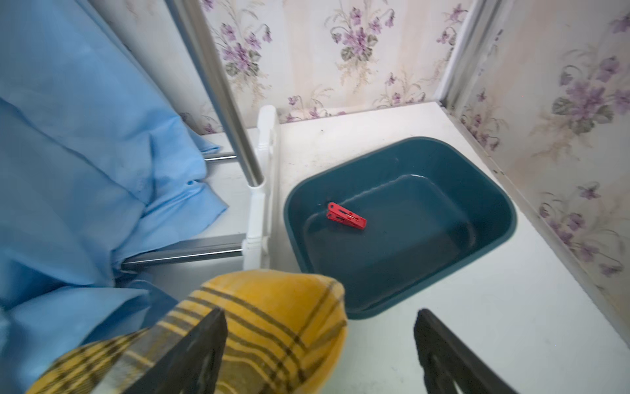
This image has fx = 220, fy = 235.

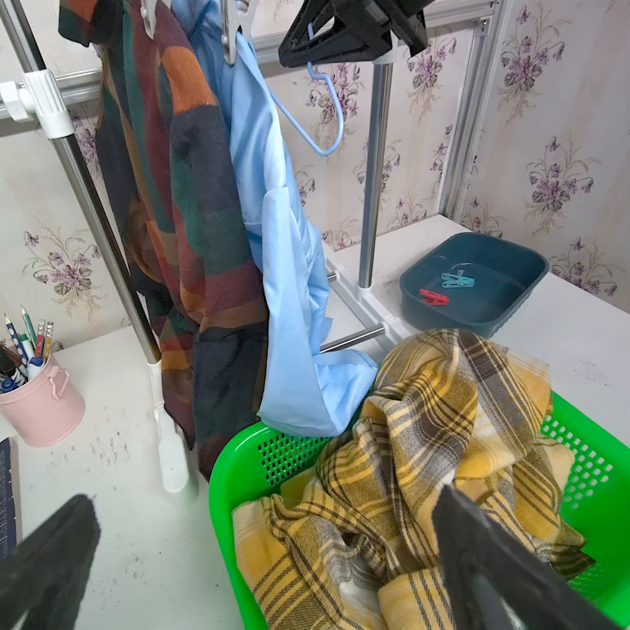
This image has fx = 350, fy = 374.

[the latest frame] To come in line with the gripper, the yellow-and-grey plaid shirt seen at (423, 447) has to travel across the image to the left.
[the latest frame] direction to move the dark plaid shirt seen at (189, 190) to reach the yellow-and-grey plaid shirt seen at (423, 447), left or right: right
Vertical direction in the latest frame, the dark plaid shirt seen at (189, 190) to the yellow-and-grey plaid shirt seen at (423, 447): down.
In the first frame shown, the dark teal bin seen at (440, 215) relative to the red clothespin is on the right.
